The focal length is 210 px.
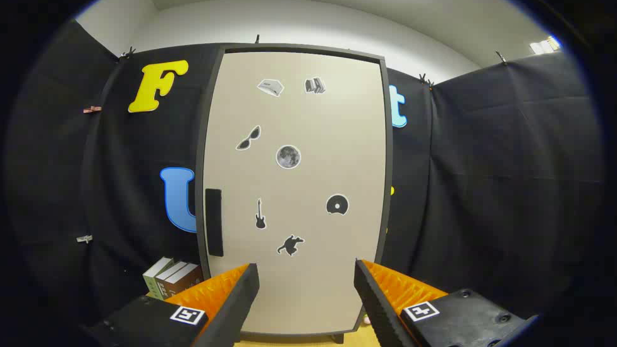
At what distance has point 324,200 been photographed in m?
0.382

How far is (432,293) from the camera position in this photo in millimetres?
80

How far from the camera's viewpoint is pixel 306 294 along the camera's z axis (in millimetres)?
374

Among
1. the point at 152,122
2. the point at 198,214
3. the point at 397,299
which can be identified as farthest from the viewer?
the point at 152,122

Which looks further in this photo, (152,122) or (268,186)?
(152,122)

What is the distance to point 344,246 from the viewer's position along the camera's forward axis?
1.270ft

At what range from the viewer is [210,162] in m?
0.354

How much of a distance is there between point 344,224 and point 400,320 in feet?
1.068

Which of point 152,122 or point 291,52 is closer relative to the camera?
point 291,52

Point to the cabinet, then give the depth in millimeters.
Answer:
(294,189), 375 millimeters

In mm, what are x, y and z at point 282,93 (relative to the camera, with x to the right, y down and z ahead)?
(-49, -178, 372)

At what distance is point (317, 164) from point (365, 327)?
60.4cm

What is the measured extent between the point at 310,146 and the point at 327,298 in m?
0.377

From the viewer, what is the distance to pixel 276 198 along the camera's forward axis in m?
0.370

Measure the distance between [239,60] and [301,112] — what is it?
192 millimetres

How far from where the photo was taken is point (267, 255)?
1.197 feet

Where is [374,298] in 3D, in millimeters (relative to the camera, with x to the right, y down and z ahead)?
(38, 82, 94)

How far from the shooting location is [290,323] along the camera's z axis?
36.9cm
